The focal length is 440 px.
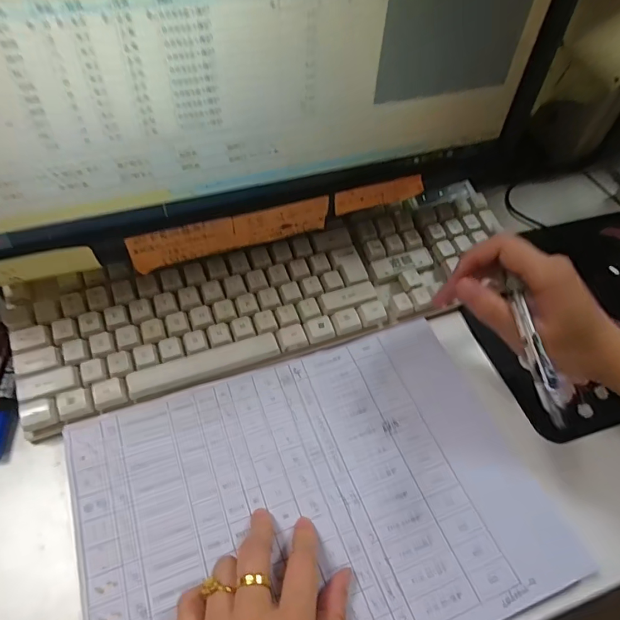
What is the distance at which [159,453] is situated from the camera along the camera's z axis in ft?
1.01

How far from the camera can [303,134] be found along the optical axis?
303mm

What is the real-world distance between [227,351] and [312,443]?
96 millimetres

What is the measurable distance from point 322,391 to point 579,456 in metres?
0.19

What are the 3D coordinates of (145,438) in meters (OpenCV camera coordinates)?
(-0.118, 0.092, 0.313)

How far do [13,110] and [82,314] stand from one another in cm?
14.9

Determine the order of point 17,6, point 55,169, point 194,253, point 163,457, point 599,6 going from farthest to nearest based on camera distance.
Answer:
point 599,6, point 194,253, point 163,457, point 55,169, point 17,6

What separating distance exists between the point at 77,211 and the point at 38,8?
11.1cm

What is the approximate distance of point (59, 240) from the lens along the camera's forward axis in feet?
0.99

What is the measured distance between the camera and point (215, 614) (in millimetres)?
228

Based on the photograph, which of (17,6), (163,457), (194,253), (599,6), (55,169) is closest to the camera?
(17,6)

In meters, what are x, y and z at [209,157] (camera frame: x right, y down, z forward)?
(-0.067, -0.100, 0.292)

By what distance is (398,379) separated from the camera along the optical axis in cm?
35.2

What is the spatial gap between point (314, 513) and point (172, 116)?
26.8 centimetres

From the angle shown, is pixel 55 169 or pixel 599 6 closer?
pixel 55 169

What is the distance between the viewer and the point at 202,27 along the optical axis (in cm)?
23.8

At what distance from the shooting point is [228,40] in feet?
0.81

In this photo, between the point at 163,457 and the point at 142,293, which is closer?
the point at 163,457

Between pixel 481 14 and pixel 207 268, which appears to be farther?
pixel 207 268

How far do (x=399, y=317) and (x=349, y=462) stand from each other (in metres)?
0.13

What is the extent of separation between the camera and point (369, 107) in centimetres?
30.7

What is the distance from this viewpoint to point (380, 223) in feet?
1.33

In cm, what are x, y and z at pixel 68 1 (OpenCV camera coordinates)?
(-11.5, -14.6, 21.1)
